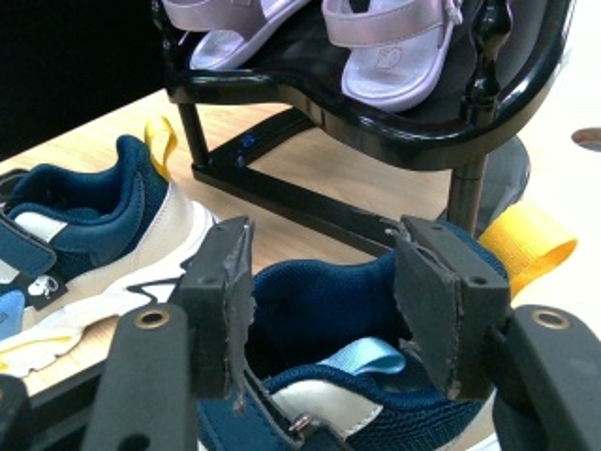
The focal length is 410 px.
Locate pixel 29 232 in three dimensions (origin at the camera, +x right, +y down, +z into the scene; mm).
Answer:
(-144, 3, 211)

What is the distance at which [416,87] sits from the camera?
21.2cm

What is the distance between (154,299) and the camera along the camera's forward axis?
0.25 m

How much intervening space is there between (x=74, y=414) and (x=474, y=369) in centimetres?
7.0

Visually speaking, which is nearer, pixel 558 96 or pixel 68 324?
pixel 68 324

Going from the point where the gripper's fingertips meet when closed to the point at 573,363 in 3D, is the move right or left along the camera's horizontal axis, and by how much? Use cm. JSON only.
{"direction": "right", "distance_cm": 3.3}

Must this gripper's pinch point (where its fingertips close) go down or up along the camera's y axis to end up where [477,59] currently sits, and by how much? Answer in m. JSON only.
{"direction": "up", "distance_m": 0.079}

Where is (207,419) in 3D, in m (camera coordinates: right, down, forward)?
(-0.026, 0.055, 0.115)

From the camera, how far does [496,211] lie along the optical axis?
11.35 inches

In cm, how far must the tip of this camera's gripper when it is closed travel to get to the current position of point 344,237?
18.5

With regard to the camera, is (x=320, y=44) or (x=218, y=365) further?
(x=320, y=44)

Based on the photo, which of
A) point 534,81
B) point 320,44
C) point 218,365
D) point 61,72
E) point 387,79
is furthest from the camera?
point 61,72

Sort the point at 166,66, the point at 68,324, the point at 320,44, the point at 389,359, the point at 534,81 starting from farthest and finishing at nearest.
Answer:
the point at 166,66 → the point at 320,44 → the point at 68,324 → the point at 534,81 → the point at 389,359

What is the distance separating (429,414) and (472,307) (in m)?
0.07

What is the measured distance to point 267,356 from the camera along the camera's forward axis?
0.583 feet

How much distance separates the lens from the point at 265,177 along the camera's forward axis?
0.36 meters

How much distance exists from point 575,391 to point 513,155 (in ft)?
1.08

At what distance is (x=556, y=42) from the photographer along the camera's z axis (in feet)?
0.67

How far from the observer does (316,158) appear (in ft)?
1.30

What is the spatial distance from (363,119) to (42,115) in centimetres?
70.6

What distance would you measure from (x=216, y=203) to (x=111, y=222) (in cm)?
14.0

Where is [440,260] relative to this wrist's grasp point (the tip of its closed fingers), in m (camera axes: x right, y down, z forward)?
(0.022, 0.001, -0.030)

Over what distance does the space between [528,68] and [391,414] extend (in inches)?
6.87

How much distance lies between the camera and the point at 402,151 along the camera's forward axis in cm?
20.7

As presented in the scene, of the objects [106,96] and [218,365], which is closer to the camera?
[218,365]

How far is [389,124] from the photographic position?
20.8cm

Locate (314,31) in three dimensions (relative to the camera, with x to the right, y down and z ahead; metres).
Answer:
(0.010, -0.138, 0.289)
